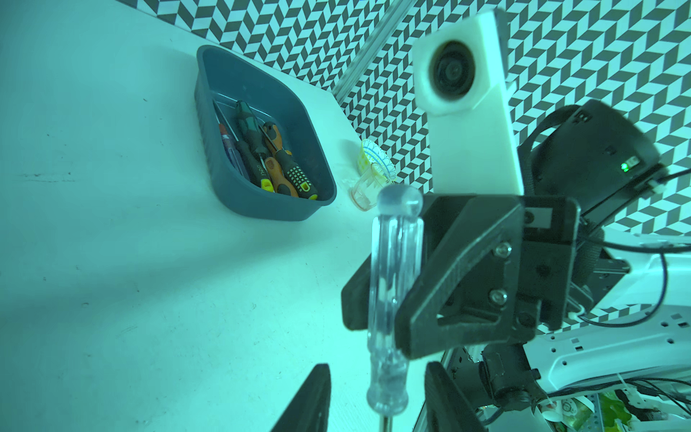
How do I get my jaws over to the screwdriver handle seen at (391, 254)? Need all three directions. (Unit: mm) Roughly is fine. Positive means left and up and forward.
-11, 40, 12

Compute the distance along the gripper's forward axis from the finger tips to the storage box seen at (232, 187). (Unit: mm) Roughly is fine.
214

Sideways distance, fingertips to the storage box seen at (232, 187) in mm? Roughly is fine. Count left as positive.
153

